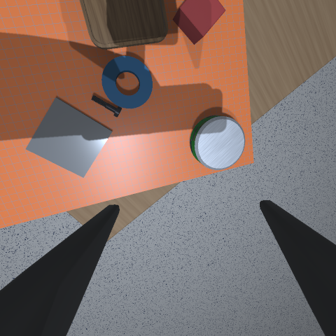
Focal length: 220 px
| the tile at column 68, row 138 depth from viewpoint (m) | 0.317 |
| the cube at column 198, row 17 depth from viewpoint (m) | 0.268 |
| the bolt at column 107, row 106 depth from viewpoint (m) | 0.308 |
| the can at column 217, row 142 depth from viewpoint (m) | 0.327 |
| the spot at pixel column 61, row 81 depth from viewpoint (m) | 0.301 |
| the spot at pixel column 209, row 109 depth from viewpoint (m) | 0.346 |
